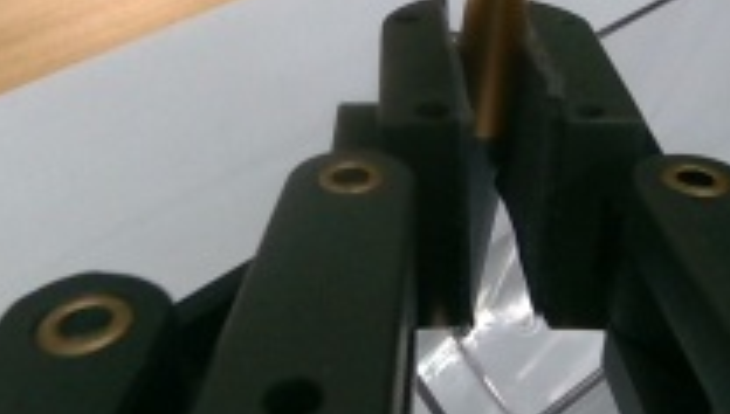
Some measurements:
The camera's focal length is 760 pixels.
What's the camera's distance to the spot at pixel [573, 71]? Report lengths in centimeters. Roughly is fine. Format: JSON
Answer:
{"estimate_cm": 9}
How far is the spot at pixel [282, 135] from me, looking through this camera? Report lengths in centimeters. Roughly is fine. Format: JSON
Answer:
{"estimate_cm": 28}
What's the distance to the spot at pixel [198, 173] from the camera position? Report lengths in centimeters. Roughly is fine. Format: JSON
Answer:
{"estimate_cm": 27}
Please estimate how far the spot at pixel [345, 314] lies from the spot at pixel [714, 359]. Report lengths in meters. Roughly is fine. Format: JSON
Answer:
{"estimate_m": 0.03}
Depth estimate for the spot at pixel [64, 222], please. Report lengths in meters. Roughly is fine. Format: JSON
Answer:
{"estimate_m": 0.26}
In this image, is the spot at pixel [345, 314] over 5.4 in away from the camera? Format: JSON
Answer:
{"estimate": false}
